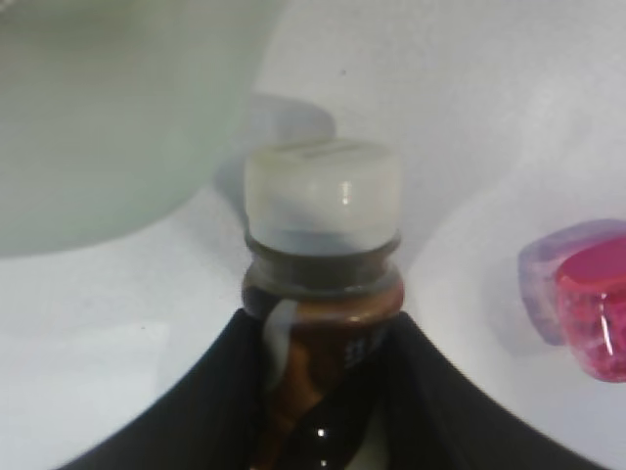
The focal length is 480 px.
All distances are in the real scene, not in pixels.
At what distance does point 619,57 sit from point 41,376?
18.3 cm

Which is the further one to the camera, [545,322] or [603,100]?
[545,322]

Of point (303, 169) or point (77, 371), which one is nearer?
point (303, 169)

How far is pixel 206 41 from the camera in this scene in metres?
0.11

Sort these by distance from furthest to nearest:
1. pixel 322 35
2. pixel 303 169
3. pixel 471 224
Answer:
pixel 471 224
pixel 322 35
pixel 303 169

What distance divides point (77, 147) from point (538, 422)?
165 mm

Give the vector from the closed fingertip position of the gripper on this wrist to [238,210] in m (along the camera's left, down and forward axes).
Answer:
(0.022, -0.034, 0.008)

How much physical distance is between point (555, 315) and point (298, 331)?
3.66 inches

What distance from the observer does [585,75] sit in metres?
0.12

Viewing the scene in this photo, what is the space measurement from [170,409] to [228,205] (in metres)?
0.06

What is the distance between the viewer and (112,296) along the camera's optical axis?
138 mm

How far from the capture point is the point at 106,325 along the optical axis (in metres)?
0.14

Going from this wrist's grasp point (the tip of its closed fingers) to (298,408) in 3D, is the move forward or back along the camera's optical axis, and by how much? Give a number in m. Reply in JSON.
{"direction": "back", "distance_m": 0.025}

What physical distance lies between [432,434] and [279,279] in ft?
0.13

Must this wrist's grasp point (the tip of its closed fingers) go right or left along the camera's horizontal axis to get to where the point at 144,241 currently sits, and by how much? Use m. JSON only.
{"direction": "left", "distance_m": 0.048}

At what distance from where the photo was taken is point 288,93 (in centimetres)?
11.7

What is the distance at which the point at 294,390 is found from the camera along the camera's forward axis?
0.311 feet

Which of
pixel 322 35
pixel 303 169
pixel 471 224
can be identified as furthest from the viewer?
pixel 471 224

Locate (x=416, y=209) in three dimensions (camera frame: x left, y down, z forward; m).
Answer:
(-0.028, -0.003, 0.130)

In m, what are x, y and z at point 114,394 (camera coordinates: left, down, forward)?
(0.063, 0.055, 0.154)

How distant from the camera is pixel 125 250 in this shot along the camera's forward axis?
5.20 inches

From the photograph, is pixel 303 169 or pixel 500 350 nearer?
pixel 303 169

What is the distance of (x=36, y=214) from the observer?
127mm

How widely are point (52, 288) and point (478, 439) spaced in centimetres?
11.9

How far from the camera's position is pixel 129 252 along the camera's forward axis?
0.13 meters

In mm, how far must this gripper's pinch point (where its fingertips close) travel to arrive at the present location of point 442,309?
43

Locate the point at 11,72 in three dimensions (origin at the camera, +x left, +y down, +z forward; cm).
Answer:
(7.0, -3.4, 11.2)
